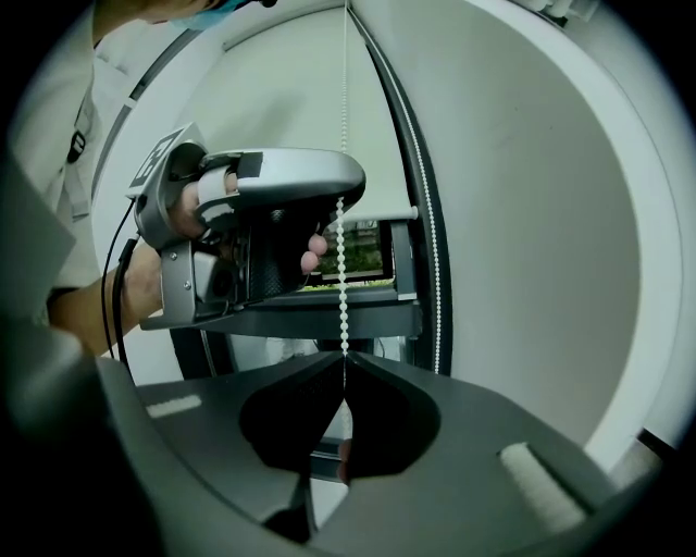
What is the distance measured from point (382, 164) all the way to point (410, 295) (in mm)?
242

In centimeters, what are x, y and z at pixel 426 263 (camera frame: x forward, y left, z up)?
(24.0, -11.9, 1.7)

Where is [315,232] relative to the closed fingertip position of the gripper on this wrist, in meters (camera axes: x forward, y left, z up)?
(0.019, 0.019, 0.087)

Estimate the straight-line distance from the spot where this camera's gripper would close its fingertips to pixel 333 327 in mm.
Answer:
200

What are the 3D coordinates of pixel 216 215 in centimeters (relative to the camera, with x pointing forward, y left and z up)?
(8.6, 8.6, 3.8)

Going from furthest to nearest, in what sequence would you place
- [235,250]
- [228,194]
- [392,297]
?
[392,297]
[235,250]
[228,194]

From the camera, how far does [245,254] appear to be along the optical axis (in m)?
0.112

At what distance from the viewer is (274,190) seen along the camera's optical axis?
3.22 inches

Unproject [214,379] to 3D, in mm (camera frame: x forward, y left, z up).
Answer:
(47, 52, -40)

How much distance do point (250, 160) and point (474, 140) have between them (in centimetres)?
20.7

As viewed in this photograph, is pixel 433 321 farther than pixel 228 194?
Yes

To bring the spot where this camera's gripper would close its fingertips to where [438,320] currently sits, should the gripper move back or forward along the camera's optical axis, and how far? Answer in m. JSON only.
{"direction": "forward", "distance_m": 0.120}

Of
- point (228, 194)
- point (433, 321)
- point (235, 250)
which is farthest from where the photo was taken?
point (433, 321)

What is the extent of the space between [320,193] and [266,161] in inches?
1.45

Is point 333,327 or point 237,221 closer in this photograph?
point 237,221

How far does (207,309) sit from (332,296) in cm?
22.0

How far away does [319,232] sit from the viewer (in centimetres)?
12.6

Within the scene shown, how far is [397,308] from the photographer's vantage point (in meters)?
0.287

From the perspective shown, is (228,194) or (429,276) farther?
(429,276)

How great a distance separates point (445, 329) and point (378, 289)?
0.128m

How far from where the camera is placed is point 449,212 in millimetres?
206

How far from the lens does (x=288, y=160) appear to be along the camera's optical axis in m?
0.081

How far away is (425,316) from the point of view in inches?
9.94

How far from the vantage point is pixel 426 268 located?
241 mm

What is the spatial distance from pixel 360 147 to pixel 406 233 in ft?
0.608

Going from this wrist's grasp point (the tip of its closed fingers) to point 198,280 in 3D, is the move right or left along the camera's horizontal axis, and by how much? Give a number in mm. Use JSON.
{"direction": "left", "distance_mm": 84}

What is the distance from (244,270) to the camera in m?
0.113
